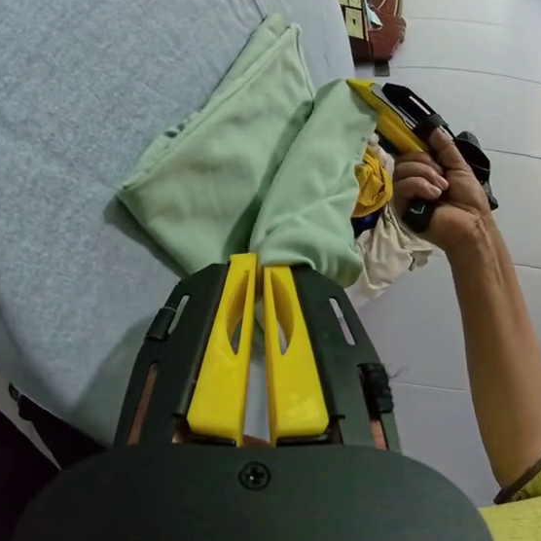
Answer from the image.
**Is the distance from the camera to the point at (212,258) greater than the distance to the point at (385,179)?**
No

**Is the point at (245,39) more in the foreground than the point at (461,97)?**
Yes

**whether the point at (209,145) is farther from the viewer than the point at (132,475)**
Yes

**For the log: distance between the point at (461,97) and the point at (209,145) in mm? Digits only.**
1828

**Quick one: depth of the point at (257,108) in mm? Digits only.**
226

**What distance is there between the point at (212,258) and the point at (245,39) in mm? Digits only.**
234

